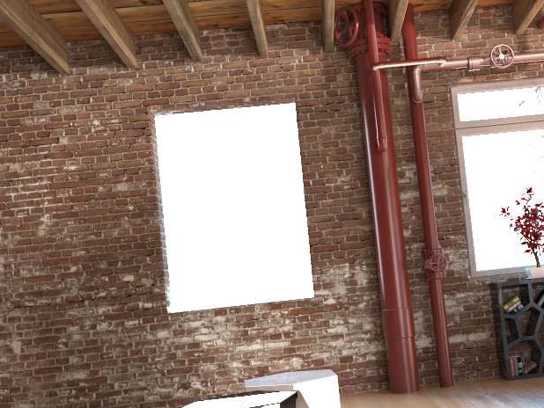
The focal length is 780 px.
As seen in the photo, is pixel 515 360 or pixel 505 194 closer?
pixel 515 360

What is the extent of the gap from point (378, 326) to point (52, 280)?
2.88 m

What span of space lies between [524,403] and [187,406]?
8.76ft

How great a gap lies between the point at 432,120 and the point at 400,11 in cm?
113

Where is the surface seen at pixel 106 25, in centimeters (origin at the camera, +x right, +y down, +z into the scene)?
(-126, -137, 624)

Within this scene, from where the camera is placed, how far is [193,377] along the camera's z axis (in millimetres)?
6887

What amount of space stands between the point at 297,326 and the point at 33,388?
2325 millimetres

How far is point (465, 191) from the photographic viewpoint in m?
6.96

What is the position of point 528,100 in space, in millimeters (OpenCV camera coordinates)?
(2372, -965, 7016)

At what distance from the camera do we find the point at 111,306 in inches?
275

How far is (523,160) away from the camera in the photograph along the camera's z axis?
6967mm

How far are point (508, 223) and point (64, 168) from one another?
4.00 m

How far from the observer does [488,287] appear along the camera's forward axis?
267 inches

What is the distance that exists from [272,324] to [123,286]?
4.40 ft

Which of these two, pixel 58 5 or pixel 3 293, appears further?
pixel 3 293

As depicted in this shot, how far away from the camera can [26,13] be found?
628cm

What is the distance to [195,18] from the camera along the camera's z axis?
6.87 metres

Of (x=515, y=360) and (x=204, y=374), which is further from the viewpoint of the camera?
(x=204, y=374)

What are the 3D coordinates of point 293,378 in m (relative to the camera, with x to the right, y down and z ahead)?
(0.13, 1.03, 4.54)

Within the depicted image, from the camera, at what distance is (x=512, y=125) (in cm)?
698

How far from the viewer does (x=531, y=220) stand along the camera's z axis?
6522mm
